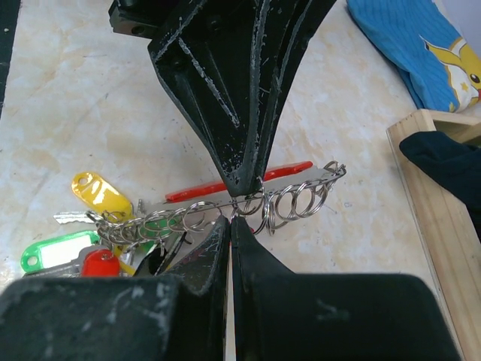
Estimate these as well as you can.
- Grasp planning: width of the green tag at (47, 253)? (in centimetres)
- 1.9cm
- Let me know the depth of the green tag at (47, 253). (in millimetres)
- 195mm
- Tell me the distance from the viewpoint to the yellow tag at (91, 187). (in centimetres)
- 21.9cm
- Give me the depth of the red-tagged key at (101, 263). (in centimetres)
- 19.4cm
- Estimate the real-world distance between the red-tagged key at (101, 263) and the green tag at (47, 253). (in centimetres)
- 3.7cm
